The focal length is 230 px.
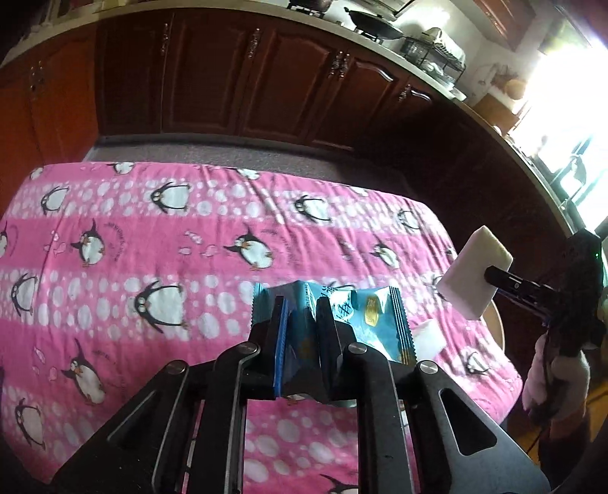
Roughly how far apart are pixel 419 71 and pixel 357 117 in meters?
0.492

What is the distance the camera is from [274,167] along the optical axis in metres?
1.206

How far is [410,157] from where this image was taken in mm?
1490

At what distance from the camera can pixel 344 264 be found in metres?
0.290

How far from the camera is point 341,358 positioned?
0.248ft

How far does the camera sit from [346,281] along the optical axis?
0.908ft

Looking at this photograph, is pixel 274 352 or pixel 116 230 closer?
pixel 274 352

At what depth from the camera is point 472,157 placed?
3.378ft

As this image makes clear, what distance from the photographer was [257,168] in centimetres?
115.6

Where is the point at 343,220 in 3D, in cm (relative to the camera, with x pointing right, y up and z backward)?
(6.2, 4.1, -33.3)

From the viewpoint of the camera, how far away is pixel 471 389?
223mm

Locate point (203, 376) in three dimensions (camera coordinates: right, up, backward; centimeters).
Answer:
(-3.4, -4.4, -6.8)

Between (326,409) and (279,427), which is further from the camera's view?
(326,409)

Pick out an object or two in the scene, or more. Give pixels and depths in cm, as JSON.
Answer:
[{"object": "blue snack wrapper", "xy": [364, 323], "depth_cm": 12.9}, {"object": "pink penguin tablecloth", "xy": [152, 246], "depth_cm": 21.4}]

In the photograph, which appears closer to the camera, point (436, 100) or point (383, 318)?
point (383, 318)

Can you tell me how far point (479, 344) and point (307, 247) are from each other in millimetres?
331

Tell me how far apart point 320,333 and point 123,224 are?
250 mm

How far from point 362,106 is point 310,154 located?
0.440 metres
